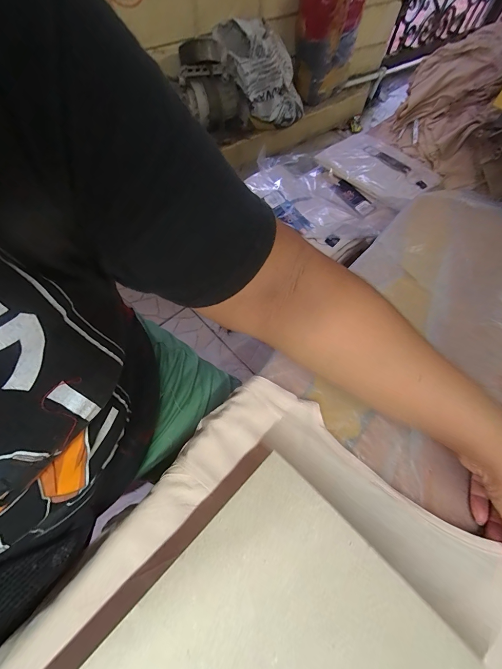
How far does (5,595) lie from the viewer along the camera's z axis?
0.836 ft

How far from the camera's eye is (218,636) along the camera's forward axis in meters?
0.17

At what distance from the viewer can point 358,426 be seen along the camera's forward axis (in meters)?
0.29

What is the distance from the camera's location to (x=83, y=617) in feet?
0.69

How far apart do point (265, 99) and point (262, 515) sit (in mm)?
1469

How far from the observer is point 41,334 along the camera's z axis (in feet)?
0.49

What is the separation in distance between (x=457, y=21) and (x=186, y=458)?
253.3 centimetres

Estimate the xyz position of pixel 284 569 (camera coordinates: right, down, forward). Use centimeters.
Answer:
(2.1, 14.6, 18.7)

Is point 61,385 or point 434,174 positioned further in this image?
point 434,174

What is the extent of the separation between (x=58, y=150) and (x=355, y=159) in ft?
2.36

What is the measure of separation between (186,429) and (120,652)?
253 mm

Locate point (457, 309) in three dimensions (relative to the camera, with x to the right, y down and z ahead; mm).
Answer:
(253, -31, 372)

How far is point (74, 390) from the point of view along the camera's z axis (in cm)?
17.8

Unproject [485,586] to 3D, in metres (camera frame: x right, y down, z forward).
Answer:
(0.179, 0.192, 0.230)

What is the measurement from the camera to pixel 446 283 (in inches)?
15.44

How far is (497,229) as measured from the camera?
0.44 m

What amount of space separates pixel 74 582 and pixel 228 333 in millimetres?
879

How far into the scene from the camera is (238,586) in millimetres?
182

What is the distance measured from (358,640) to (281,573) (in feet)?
0.18

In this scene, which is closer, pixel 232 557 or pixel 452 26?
pixel 232 557

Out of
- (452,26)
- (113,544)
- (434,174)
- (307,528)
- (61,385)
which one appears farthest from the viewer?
(452,26)

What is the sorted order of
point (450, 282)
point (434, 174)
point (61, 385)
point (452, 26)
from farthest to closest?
point (452, 26) > point (434, 174) > point (450, 282) > point (61, 385)

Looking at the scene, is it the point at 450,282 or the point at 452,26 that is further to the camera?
the point at 452,26
